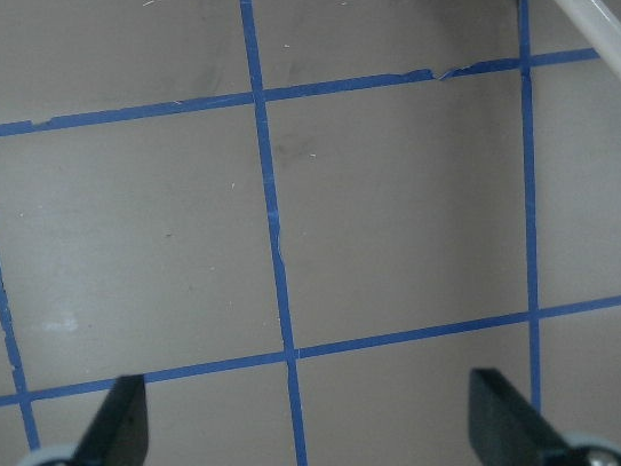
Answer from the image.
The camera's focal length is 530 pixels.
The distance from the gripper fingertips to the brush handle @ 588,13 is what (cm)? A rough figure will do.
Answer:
39 cm.
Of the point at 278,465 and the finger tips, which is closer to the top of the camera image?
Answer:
The finger tips.
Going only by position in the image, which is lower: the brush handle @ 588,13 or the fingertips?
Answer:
The fingertips.
